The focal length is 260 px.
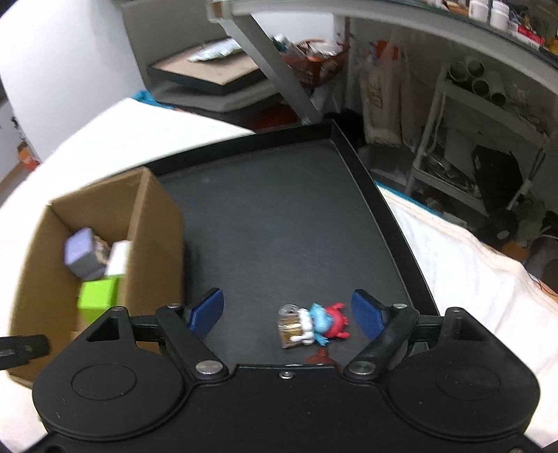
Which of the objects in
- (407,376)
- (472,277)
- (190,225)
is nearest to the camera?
(407,376)

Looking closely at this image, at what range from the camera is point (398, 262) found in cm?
22.9

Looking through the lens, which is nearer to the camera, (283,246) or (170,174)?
(283,246)

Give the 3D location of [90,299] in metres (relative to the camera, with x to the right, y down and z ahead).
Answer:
(-0.171, 0.061, 0.173)

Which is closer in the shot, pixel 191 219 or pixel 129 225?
pixel 129 225

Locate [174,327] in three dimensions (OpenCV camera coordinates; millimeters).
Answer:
(-36, 32, 74)

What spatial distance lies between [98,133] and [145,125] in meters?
0.172

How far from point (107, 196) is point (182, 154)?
0.131 m

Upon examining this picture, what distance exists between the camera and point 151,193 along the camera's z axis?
191 mm

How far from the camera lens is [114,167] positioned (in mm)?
372

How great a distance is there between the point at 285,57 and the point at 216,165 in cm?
31.0

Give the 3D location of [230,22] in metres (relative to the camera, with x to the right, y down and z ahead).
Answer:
(-0.088, -0.320, 0.300)

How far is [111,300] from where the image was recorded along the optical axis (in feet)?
0.564

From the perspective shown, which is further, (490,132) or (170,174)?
(490,132)

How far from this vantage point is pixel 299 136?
13.16 inches

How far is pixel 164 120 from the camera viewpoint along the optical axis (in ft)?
1.449

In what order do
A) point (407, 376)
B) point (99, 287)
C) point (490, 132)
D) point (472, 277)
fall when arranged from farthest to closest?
point (490, 132) > point (472, 277) > point (99, 287) > point (407, 376)

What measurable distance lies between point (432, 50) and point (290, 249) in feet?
2.035

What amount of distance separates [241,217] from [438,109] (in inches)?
18.13

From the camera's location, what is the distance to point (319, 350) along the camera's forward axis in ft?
0.626

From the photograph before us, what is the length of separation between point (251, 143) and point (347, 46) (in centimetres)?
44.3

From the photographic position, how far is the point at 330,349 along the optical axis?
7.63 inches

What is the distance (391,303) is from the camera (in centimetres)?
21.3
